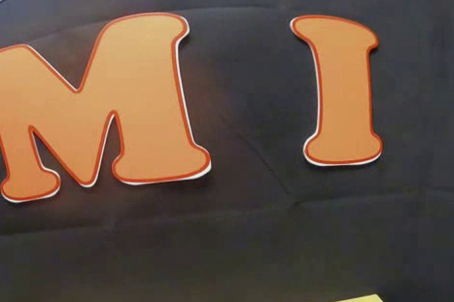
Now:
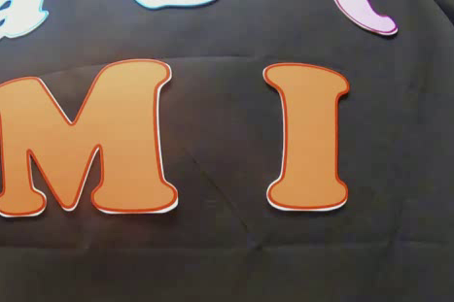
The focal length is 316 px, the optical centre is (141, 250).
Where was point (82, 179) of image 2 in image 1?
[98, 150]
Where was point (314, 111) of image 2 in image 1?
[346, 64]
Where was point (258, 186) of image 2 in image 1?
[294, 143]
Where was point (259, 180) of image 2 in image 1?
[295, 136]
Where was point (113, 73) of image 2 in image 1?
[118, 30]
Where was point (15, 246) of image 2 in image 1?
[31, 231]
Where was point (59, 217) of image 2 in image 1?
[78, 194]
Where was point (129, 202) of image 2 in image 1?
[157, 170]
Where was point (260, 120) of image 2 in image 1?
[292, 74]
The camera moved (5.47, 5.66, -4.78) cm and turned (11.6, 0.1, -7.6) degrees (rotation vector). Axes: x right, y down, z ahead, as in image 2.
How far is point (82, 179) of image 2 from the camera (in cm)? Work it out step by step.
Match in image 1: (98, 150)
Lens distortion: too large to triangulate
Depth by eye ~ 52.7 cm
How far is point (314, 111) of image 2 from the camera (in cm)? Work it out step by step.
Match in image 1: (346, 64)
Lens distortion: too large to triangulate
Depth by eye ~ 41.6 cm
